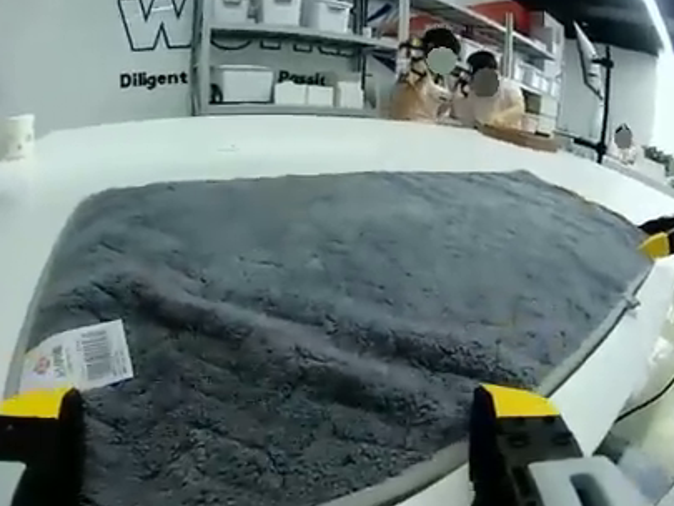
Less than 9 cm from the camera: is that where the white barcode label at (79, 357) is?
No.
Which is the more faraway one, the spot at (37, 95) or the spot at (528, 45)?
The spot at (528, 45).
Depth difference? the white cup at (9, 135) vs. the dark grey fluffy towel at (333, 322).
About 25.3 cm.
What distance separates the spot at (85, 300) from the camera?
About 14.3 cm.
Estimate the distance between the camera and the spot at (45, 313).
About 12.9 cm.
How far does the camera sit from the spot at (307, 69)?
About 276.8 cm.
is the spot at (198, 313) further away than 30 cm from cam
No.
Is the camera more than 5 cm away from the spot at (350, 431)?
Yes.
